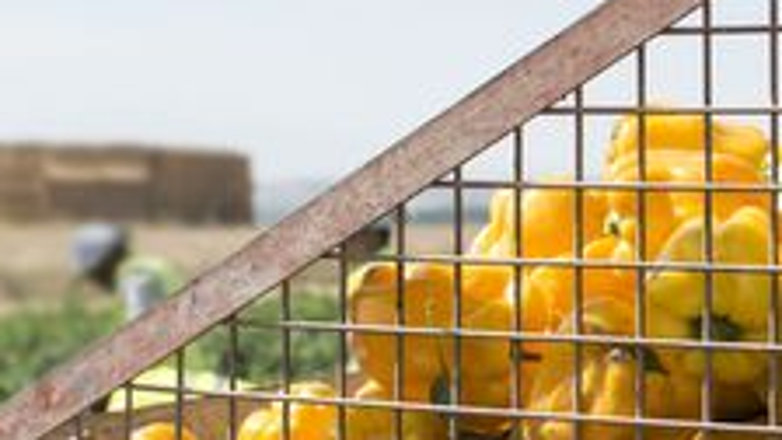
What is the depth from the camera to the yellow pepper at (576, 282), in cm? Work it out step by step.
Opposite edges: (519, 282), (637, 282)
True span across the view: about 11.4 cm
Apparent span = 637 - 519 = 118 px
Focal length: about 2530 px
Distance = focal length * true span / apparent span = 2530 * 11.4 / 118 = 244.4 cm
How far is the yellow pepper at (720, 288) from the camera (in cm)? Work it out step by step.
Opposite edges: (742, 207), (742, 390)
True span across the view: about 16.6 cm
Apparent span = 390 - 207 = 183 px
Distance = focal length * true span / apparent span = 2530 * 16.6 / 183 = 229.5 cm
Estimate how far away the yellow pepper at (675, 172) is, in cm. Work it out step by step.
Opposite edges: (602, 179), (766, 179)
True span across the view: about 16.4 cm
Apparent span = 766 - 602 = 164 px
Distance = focal length * true span / apparent span = 2530 * 16.4 / 164 = 253.0 cm
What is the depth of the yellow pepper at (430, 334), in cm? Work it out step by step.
Opposite edges: (348, 341), (512, 341)
True span across the view: about 16.1 cm
Apparent span = 512 - 348 = 164 px
Distance = focal length * true span / apparent span = 2530 * 16.1 / 164 = 248.4 cm
